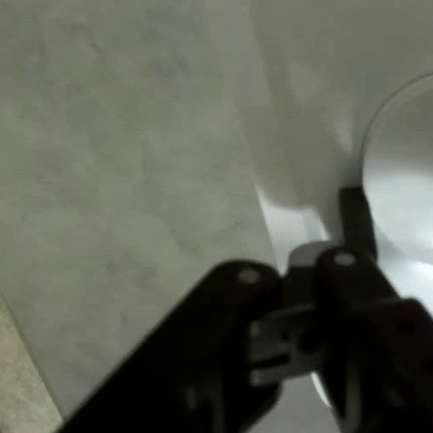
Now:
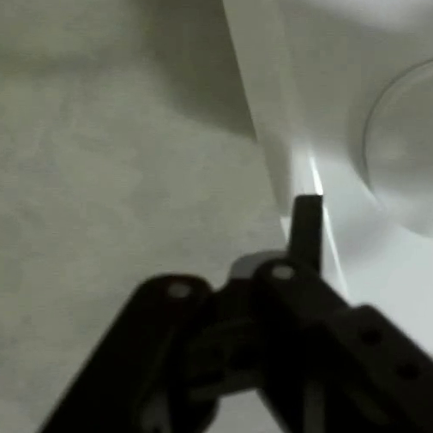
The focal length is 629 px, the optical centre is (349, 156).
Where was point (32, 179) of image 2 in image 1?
[184, 32]
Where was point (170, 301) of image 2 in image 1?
on the gripper
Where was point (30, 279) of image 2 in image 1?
[177, 117]
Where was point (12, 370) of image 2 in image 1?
[158, 191]
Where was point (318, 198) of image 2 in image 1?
on the gripper
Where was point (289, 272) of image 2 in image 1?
on the gripper
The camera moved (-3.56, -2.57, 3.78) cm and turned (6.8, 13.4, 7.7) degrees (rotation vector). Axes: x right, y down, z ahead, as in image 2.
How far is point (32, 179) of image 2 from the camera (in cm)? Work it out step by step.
Match in image 1: (184, 32)
Lens distortion: small
With the camera's turn undone = (184, 32) rotated by (-6.8, -13.4, -7.7) degrees = (5, 135)
Parallax in y = 135 - 179 = -44 px
Pixels from centre = 135 - 156 = -21 px
Depth = (focal length × move down - pixels from centre × move ahead) / parallax = (629 × (-2.57) - (-21) × 3.78) / (-44) = (-1616.53 - (-79.38)) / (-44) = -1537.15 / (-44) = 34.9 cm
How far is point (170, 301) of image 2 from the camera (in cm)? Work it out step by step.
Match in image 1: it moves with the camera, so can't triangulate
Depth ≈ 10.8 cm
